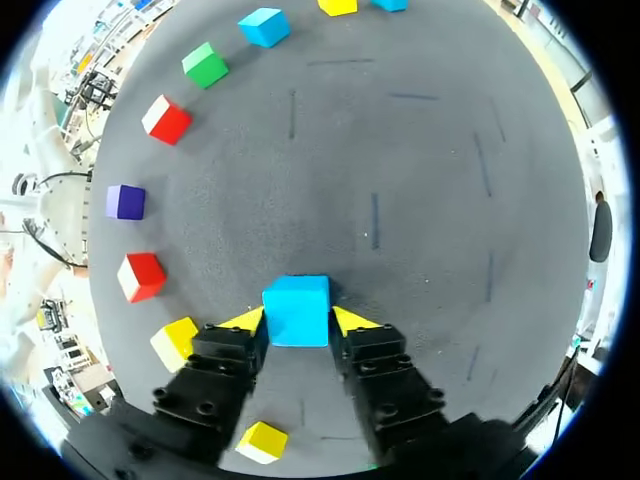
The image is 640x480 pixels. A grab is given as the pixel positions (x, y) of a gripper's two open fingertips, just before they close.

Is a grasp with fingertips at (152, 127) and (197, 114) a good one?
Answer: Yes

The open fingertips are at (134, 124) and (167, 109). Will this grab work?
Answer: No

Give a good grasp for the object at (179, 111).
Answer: [[154, 145], [191, 99]]

